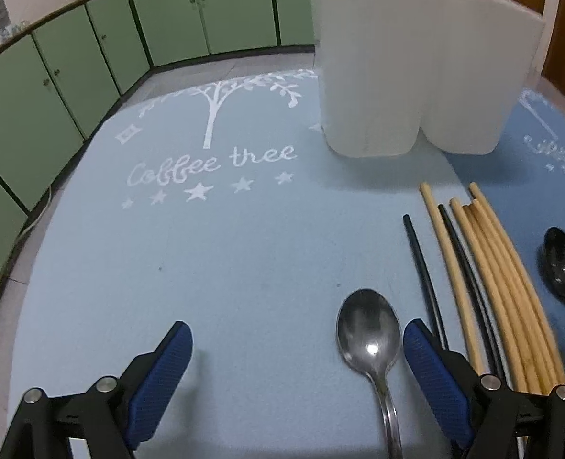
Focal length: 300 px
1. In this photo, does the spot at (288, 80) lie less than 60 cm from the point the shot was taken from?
Yes
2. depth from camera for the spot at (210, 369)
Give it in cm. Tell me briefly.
In camera coordinates, the spot at (210, 369) has a depth of 11.9 cm.
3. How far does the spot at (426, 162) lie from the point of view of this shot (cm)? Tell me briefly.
In camera coordinates, the spot at (426, 162) has a depth of 18.1 cm.
